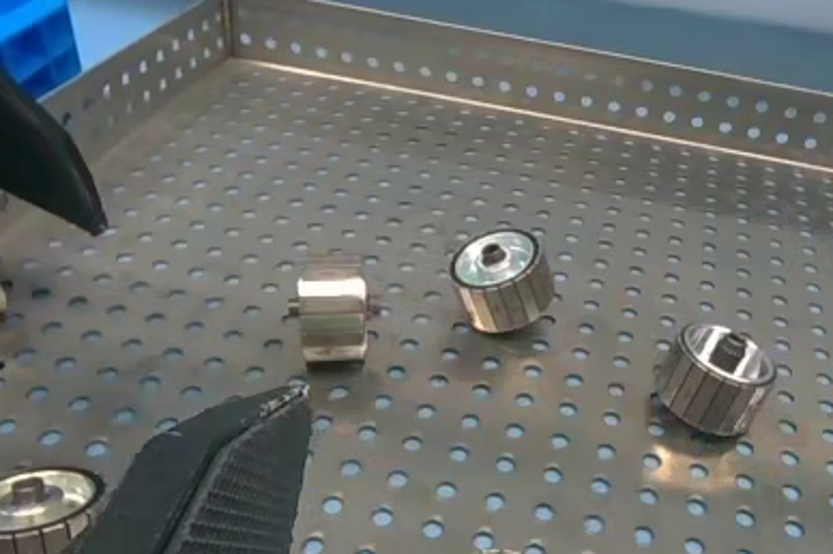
The width across the metal roller @ (715, 378) works out to 3.3 centimetres.
The depth of the metal roller @ (715, 378) is 26.6 centimetres.
